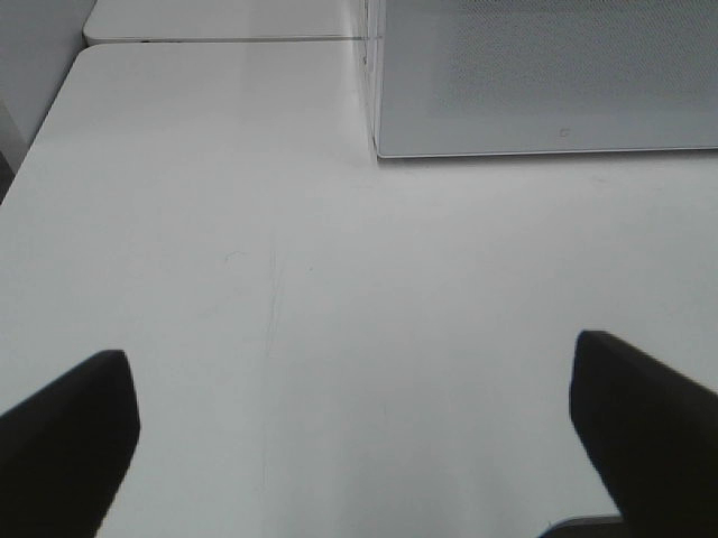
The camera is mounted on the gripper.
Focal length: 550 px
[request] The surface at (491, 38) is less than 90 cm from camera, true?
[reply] Yes.
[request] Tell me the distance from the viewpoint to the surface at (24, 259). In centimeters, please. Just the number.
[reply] 46.7
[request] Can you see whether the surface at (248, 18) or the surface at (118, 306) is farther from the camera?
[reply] surface at (248, 18)
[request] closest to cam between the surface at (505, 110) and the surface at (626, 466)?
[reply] surface at (626, 466)
